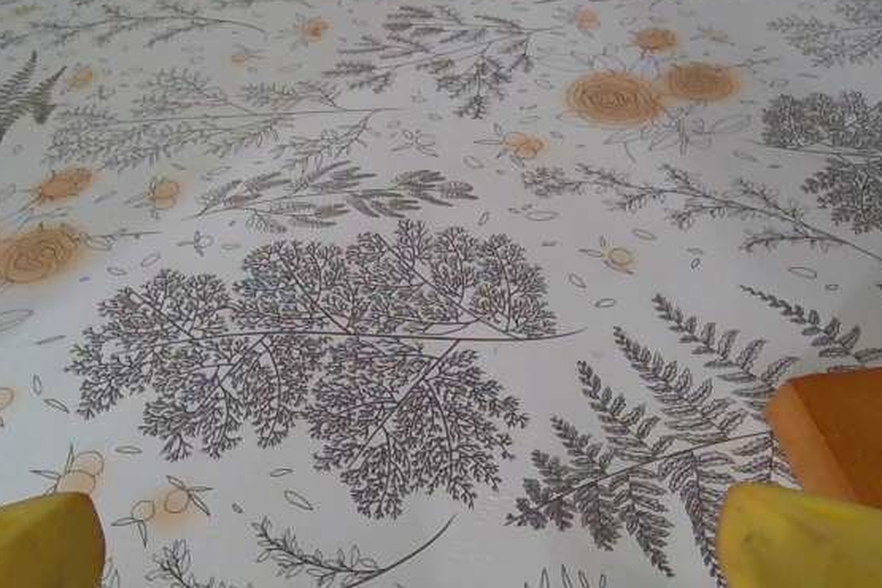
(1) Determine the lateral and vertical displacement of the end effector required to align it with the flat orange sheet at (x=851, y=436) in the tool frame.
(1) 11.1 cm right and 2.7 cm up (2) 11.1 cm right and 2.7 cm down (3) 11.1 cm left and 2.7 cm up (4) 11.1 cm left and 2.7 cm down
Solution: (2)
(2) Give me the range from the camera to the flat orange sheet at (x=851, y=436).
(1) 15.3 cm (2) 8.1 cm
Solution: (1)
